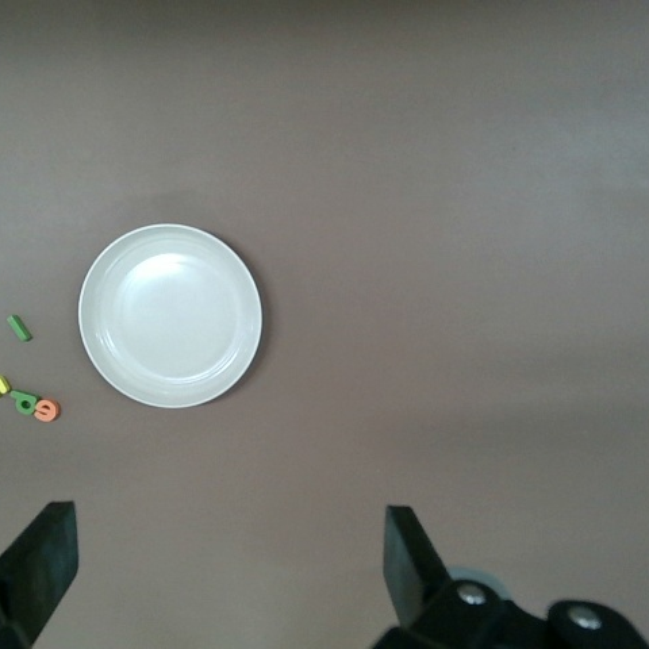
In the camera on the hand, the beige plate seen at x=172, y=314 is how much up or down from the gripper center line?

Jog 25 millimeters up.

Tell me the along-axis distance from the gripper's tips to the beige plate seen at x=172, y=314.

424 millimeters forward.

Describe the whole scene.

The camera looks down on a smooth grayish-brown surface that is mostly bare. A glossy white plate lies left of center, with small green, orange and yellow pieces, some shaped like letters or numbers, near the left edge. Two black gripper fingers reach in from the bottom.

Compared with the jaws, is the beige plate seen at x=172, y=314 on the left or the right?

Left, as far as I can tell.

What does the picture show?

A round white plate sits on a plain grayish-brown surface, with a few small colorful pieces at the left edge and black gripper fingers at the bottom.

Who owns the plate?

The photo can't tell me who owns it.

